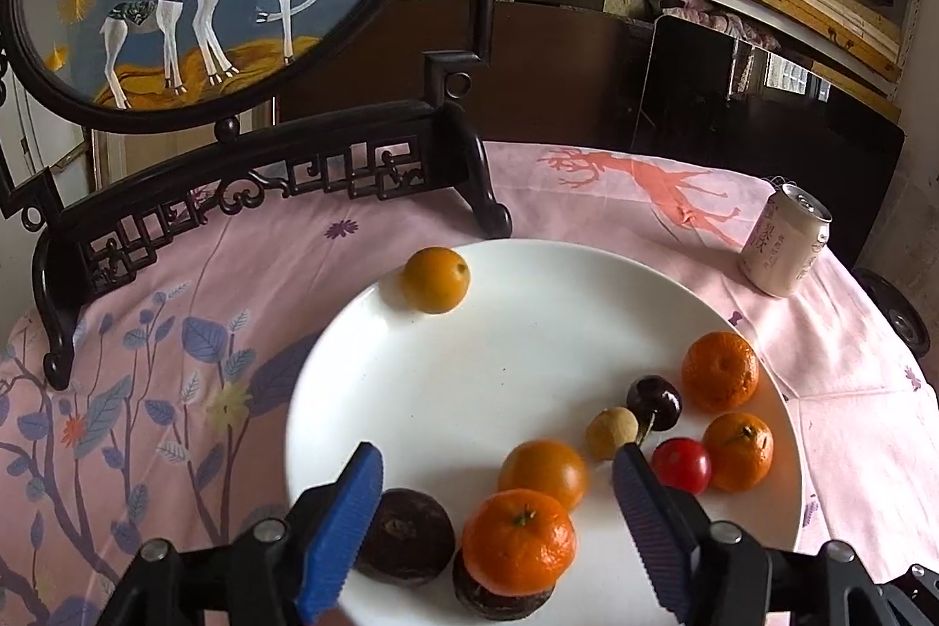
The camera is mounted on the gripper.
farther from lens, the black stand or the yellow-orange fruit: the black stand
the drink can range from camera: 28.6 cm
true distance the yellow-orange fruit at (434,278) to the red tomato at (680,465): 15.1 cm
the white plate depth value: 24.2 cm
